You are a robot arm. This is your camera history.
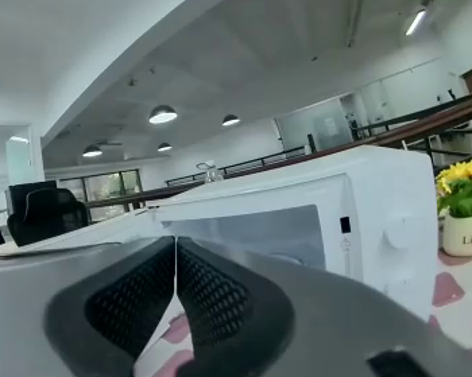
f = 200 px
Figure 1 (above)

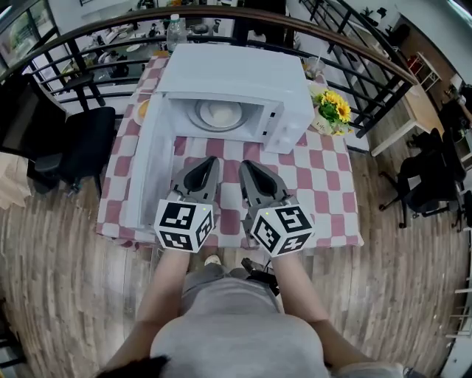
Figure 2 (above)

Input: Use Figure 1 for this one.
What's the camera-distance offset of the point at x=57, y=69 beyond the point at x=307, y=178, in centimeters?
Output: ~137.3 centimeters
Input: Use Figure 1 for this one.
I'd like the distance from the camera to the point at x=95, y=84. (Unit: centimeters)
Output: ~147.2 centimeters
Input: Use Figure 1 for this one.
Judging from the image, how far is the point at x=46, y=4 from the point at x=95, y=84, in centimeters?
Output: ~163.8 centimeters
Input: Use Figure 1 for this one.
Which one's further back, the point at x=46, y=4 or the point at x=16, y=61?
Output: The point at x=16, y=61
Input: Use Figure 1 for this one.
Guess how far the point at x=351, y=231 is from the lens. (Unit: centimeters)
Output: ~27.5 centimeters
